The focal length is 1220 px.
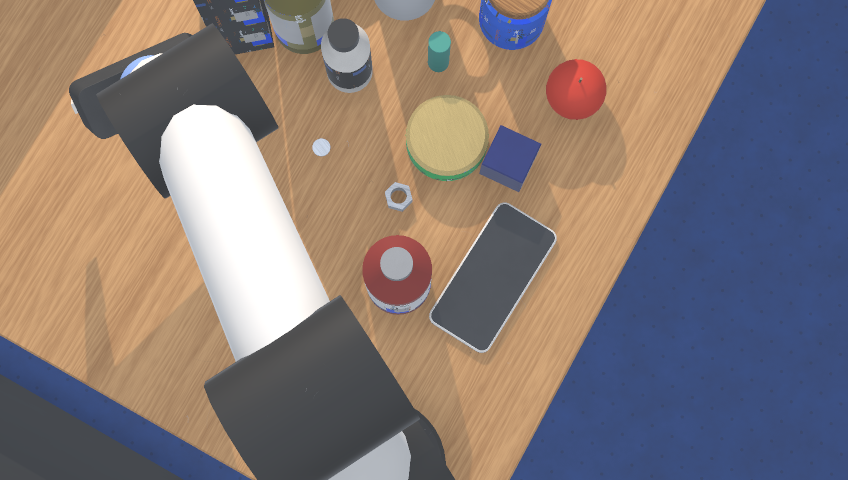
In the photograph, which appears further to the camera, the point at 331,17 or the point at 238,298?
the point at 331,17

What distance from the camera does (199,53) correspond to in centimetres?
96.6

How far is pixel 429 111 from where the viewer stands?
1251 millimetres

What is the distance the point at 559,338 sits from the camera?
1.250m

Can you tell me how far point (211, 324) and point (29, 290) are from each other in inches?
7.50

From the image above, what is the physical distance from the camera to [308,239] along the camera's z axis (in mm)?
1264

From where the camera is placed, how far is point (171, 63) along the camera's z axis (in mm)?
967

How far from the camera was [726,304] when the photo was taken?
193.8 centimetres

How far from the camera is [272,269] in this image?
2.814 feet

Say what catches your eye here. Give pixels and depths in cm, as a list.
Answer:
- nut (395, 188): 126.1 cm

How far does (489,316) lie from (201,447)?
1.046 ft

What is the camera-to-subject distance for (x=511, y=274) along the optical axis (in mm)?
1252

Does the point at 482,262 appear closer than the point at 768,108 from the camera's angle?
Yes

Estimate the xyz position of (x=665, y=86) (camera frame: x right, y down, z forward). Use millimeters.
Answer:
(255, -162, 1294)

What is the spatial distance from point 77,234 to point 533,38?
515mm

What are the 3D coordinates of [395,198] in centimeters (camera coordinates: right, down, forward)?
(-3.0, -4.3, 127.2)

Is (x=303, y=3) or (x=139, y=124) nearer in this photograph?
(x=139, y=124)

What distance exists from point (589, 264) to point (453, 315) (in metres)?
0.151
